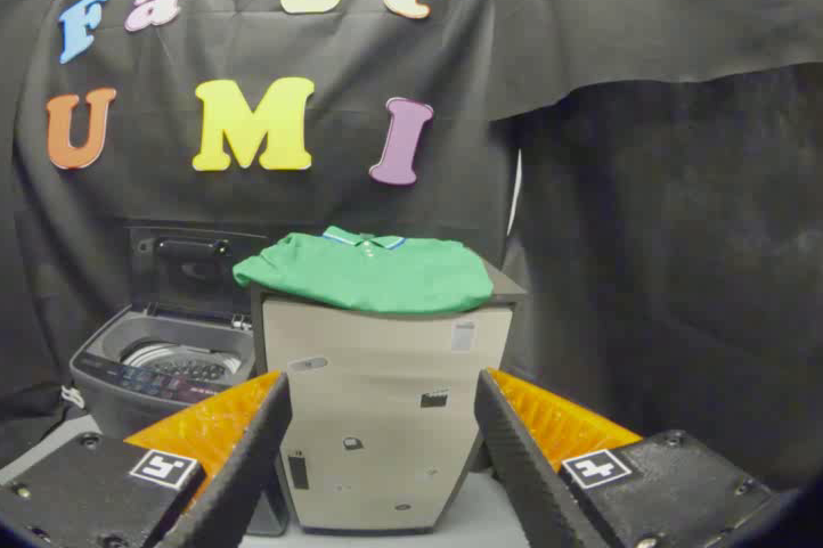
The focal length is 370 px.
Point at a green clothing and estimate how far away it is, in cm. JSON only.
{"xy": [396, 276], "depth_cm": 52.6}
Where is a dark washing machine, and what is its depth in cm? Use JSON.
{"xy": [168, 352], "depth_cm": 68.3}
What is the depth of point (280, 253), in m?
0.538
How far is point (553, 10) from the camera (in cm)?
62.3
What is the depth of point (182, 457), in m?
0.068
